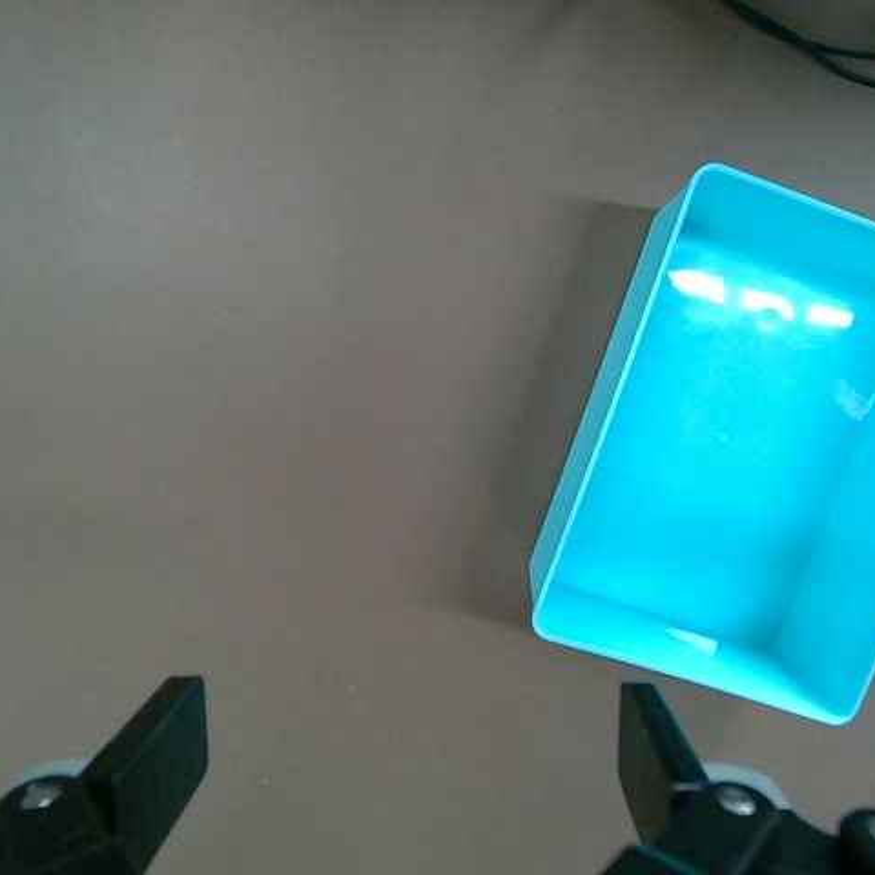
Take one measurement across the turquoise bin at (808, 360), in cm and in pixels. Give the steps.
Physical size ≈ 31.8 cm
Edges: (686, 678), (860, 220)
Size in pixels = √((860 - 686)² + (678 - 220)²) = 490 px
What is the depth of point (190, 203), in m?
0.510
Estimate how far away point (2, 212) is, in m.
0.506
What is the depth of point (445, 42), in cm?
50.2
